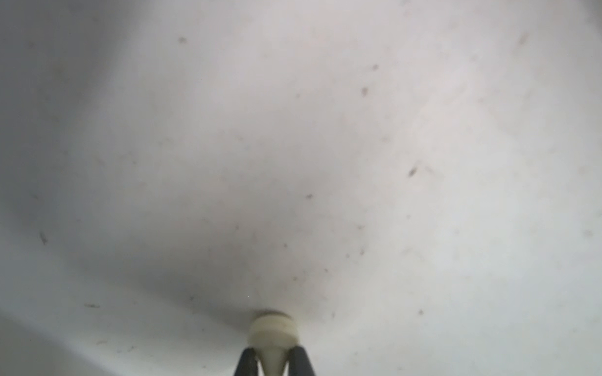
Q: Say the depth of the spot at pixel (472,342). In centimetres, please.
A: 10.7
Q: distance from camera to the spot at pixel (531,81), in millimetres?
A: 67
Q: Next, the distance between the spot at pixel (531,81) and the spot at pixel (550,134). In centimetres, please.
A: 1.3
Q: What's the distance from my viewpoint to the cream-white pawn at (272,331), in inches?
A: 3.8
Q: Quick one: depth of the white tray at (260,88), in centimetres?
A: 6.7
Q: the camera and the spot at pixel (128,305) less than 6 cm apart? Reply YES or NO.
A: NO
